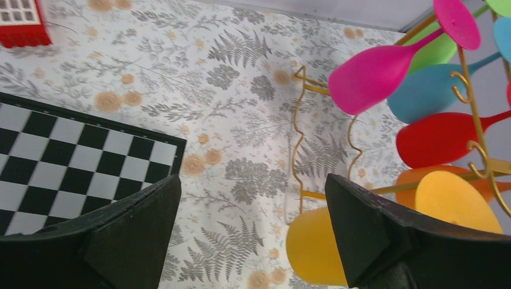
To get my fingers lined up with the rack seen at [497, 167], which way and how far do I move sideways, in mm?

229 millimetres right

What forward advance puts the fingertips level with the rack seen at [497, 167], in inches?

2.4 inches

